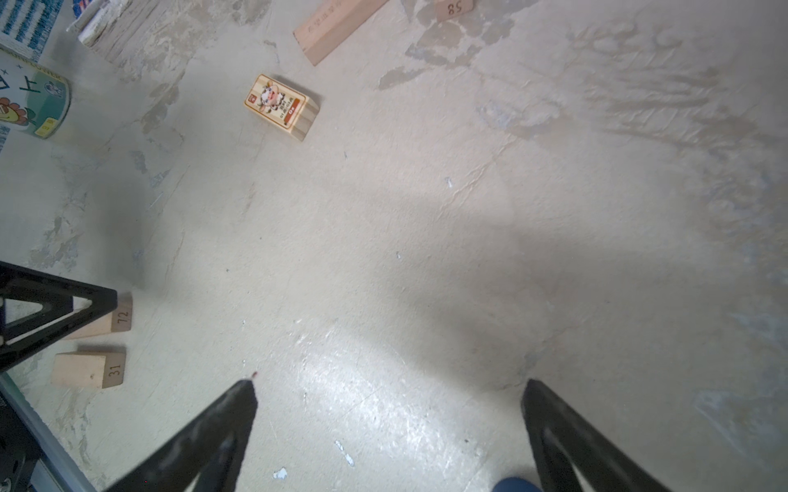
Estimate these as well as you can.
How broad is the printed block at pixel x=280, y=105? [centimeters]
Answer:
Measured across, the printed block at pixel x=280, y=105 comes to 2.8 centimeters.
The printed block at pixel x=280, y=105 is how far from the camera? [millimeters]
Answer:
Seen from the camera, the printed block at pixel x=280, y=105 lies at a depth of 210 millimeters.
